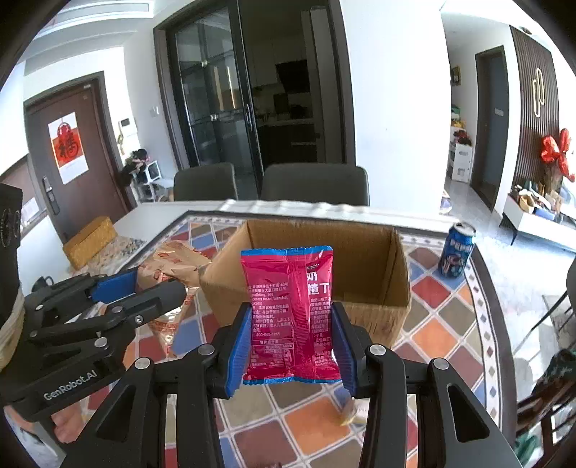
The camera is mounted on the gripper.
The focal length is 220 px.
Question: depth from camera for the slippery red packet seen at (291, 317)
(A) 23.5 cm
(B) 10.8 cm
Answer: (B)

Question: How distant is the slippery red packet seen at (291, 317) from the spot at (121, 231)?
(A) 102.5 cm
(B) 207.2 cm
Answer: (A)

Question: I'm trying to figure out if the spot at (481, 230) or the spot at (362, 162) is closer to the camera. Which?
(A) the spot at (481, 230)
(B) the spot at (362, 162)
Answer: (B)

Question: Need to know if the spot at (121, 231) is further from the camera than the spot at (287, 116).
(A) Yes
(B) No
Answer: (B)

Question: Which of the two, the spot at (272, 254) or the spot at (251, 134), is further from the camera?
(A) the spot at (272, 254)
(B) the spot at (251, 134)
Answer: (B)

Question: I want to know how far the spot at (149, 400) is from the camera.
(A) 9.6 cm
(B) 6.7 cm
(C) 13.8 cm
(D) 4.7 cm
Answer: (D)

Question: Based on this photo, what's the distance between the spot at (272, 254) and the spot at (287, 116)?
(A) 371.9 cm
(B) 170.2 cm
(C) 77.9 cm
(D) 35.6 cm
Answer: (A)

